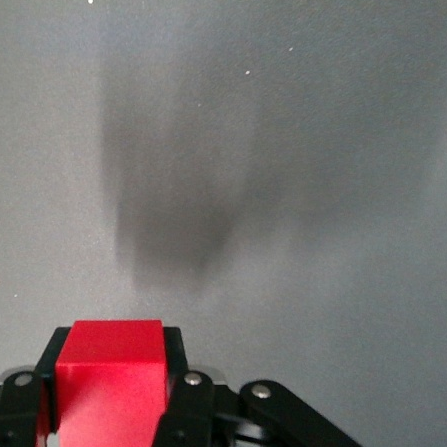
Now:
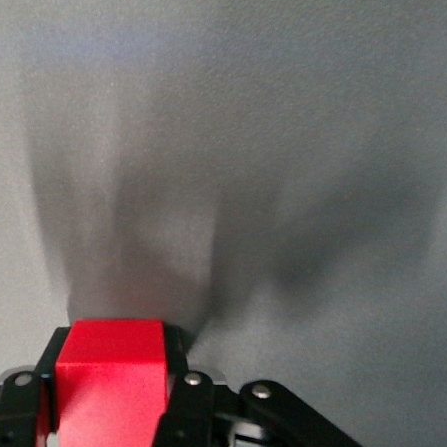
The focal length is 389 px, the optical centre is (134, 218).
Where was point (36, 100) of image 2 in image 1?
[133, 271]
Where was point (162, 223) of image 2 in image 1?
[209, 356]
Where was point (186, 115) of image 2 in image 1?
[234, 294]
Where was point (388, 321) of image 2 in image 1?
[358, 435]
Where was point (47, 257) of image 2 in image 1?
hidden
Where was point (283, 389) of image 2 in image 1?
on the gripper
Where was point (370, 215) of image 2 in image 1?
[349, 368]
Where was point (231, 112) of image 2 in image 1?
[264, 297]
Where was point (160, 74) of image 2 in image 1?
[220, 269]
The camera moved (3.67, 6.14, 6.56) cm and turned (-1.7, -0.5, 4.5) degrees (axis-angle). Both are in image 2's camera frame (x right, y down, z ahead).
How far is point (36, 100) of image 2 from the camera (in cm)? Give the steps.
Match in image 1: (133, 271)
Lens distortion: small
With the camera's turn undone = (133, 271) rotated by (1.7, 0.5, -4.5) degrees = (140, 259)
Parallax in y = 259 − 100 = 159 px
Pixels from centre = 259 − 218 = 41 px
Depth = (focal length × move down − pixels from centre × move ahead) / parallax = (389 × 6.14 − 41 × 6.56) / 159 = (2388.46 − 268.96) / 159 = 2119.5 / 159 = 13.3 cm
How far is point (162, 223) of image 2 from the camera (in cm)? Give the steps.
Match in image 1: (209, 356)
Lens distortion: small
With the camera's turn undone = (209, 356) rotated by (1.7, 0.5, -4.5) degrees = (222, 337)
Parallax in y = 337 − 223 = 114 px
Pixels from centre = 337 − 218 = 119 px
Depth = (focal length × move down − pixels from centre × move ahead) / parallax = (389 × 6.14 − 119 × 6.56) / 114 = (2388.46 − 780.64) / 114 = 1607.82 / 114 = 14.1 cm
